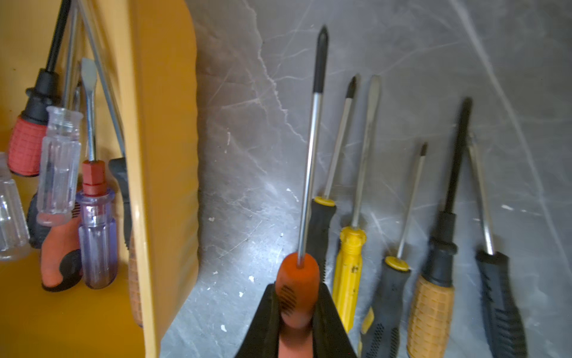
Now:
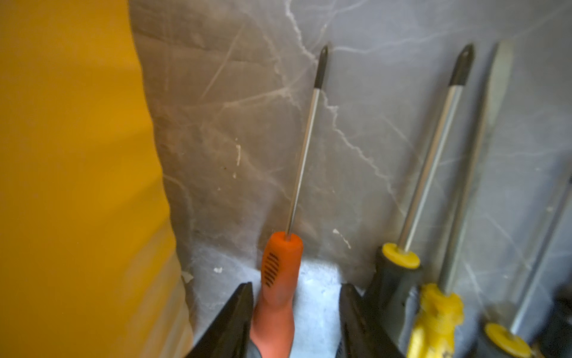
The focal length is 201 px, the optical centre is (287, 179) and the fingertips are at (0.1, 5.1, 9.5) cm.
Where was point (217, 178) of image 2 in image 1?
[214, 153]
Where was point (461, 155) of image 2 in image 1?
[360, 140]
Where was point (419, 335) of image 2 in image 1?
[339, 257]
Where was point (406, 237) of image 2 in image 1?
[328, 190]
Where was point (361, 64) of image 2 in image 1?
[300, 86]
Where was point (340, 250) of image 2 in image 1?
[292, 203]
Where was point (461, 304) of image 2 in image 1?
[363, 235]
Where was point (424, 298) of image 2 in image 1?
[342, 233]
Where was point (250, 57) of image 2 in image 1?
[237, 80]
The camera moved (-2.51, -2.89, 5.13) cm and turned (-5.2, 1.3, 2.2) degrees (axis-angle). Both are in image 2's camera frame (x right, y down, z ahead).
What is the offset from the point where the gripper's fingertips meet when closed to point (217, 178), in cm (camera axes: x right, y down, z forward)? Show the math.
Same point in image 1: (214, 153)
Lens distortion: small
Corrected for the turn = (214, 153) rotated by (5.2, -1.3, -2.2) degrees = (206, 137)
Disparity in y = 137 − 178 = -41 px
Pixels from centre = 137 − 179 = -42 px
Depth = (focal length × move down − pixels from centre × move ahead) / disparity = (201 × (-2.89) − (-42) × 5.13) / (-41) = (-580.89 − (-215.46)) / (-41) = -365.43 / (-41) = 8.9 cm
Right of the camera = (x − centre x) × depth / focal length = (217 − 287) × 8.9 / 201 = -3.1 cm
Down from the camera = (y − centre y) × depth / focal length = (178 − 179) × 8.9 / 201 = 0.0 cm
From the fingertips = (right, down, depth) − fingertips = (-3.1, 0.0, 8.9) − (0.1, 5.1, 9.5) = (-3.2, -5.1, -0.6) cm
Between the fingers? no
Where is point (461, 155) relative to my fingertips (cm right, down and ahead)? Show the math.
Same point in image 1: (360, 140)
Lens distortion: small
Corrected for the turn = (360, 140) rotated by (5.2, -1.3, -2.2) degrees = (355, 118)
Disparity in x = 355 − 461 = -106 px
Pixels from centre = 355 − 287 = 68 px
Depth = (focal length × move right − pixels from centre × move ahead) / disparity = (201 × (-2.51) − 68 × 5.13) / (-106) = (-504.51 − 348.84) / (-106) = -853.35 / (-106) = 8.1 cm
Right of the camera = (x − centre x) × depth / focal length = (461 − 287) × 8.1 / 201 = 7.0 cm
Down from the camera = (y − centre y) × depth / focal length = (155 − 179) × 8.1 / 201 = -1.0 cm
From the fingertips = (right, down, depth) − fingertips = (7.0, -1.0, 8.1) − (0.1, 5.1, 9.5) = (6.9, -6.1, -1.4) cm
Between the fingers? no
